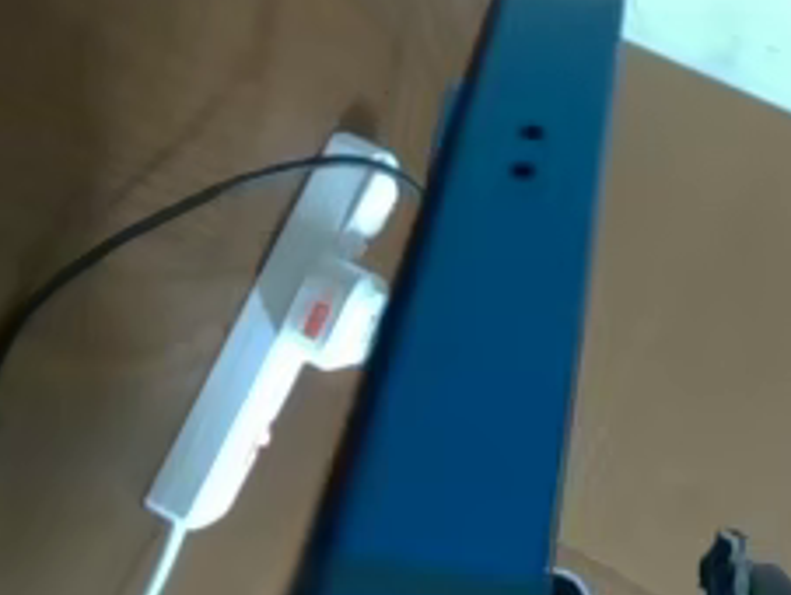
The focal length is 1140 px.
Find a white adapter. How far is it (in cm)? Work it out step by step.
Position in the image: (313, 309)
Edges: (205, 527), (380, 176)
Span in pixels = √((380 − 205)² + (527 − 176)²) = 392 px
True span ≈ 19.6 cm
Depth = focal length × true span ÷ span in pixels = 1140 × 19.6 ÷ 392 = 57.0 cm
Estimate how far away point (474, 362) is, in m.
0.077
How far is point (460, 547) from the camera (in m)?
0.067
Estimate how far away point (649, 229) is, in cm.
95.5
